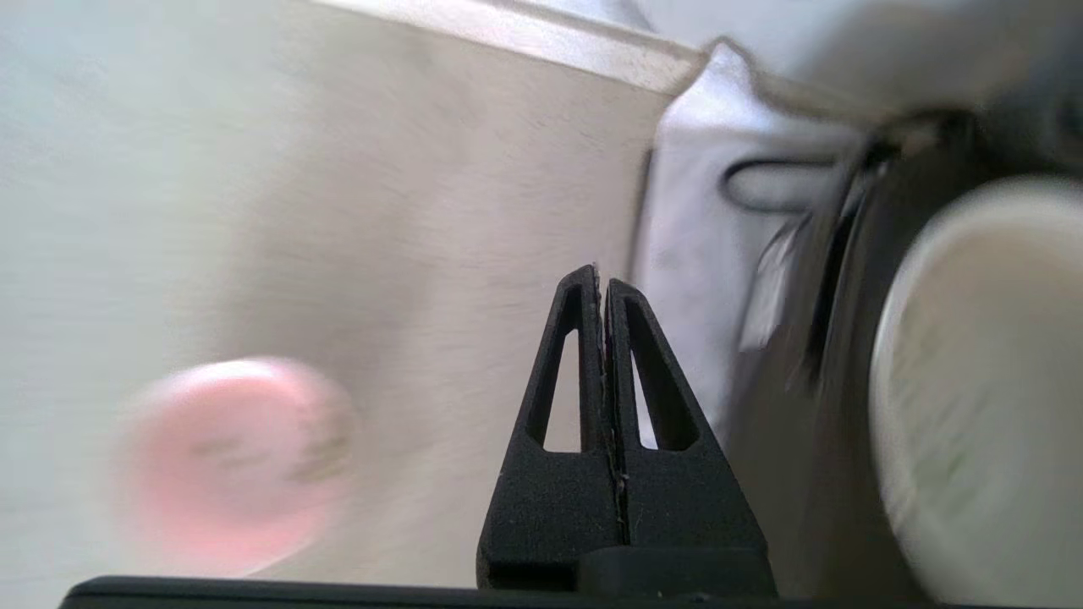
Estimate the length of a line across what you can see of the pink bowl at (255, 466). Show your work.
Real size ≈ 13.2 cm
Opposite edges: (123, 462), (341, 470)
Size in pixels = √((341 − 123)² + (470 − 462)²) = 218 px
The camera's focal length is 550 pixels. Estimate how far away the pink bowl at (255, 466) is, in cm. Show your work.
Depth = focal length × real size ÷ size in pixels = 550 × 13.2 ÷ 218 = 33.3 cm
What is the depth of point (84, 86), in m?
0.381
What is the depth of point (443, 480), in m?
0.370
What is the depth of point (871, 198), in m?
0.282
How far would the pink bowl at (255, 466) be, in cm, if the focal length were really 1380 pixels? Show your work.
Depth = focal length × real size ÷ size in pixels = 1380 × 13.2 ÷ 218 = 83.6 cm
